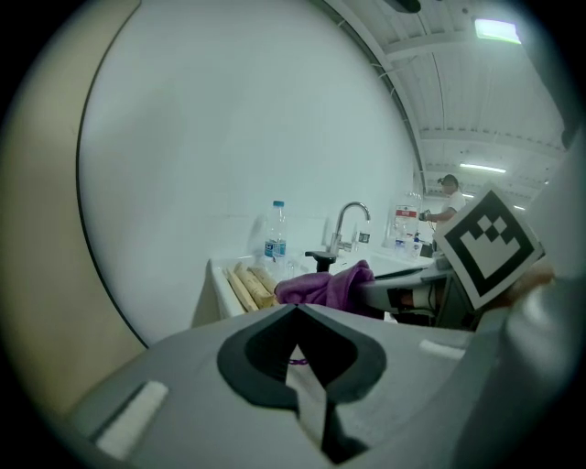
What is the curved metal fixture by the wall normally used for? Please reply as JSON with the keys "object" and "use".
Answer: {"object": "faucet", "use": "supplying running water for washing or filling"}
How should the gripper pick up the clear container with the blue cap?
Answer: Grip it gently around the middle and keep it upright so the thin plastic doesn't get crushed.
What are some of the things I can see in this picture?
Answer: Bottle, faucet, sink, purple cloth, black-and-white marker, person, ceiling lights
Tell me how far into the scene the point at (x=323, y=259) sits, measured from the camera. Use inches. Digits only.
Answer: 7.8
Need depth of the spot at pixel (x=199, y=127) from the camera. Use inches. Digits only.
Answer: 10.7
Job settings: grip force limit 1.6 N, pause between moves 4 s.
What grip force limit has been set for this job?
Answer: The grip force limit is set to 1.6 N.
